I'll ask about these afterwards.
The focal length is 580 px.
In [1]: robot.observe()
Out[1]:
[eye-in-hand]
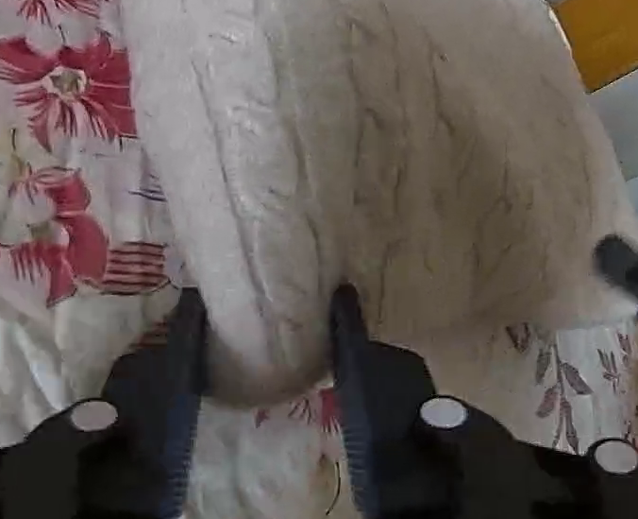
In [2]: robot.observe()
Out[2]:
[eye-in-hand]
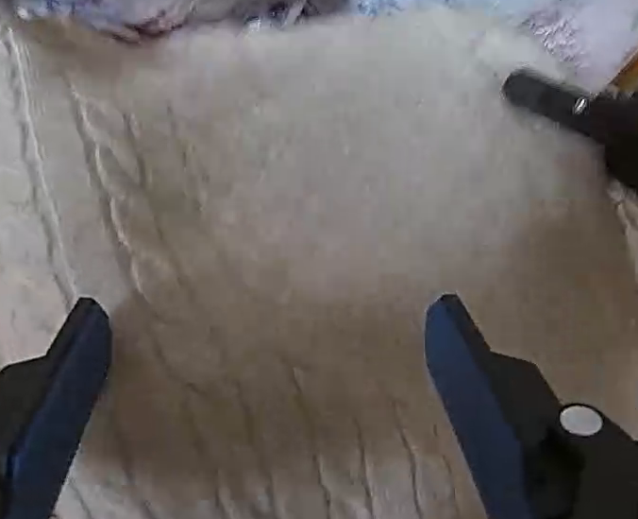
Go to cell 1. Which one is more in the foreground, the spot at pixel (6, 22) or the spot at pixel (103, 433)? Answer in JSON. {"result": "spot at pixel (103, 433)"}
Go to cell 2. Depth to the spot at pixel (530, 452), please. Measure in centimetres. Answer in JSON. {"result_cm": 7.9}
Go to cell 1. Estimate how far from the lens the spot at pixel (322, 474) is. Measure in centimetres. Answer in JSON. {"result_cm": 14.4}
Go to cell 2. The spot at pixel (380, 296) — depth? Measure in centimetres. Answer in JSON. {"result_cm": 17.6}
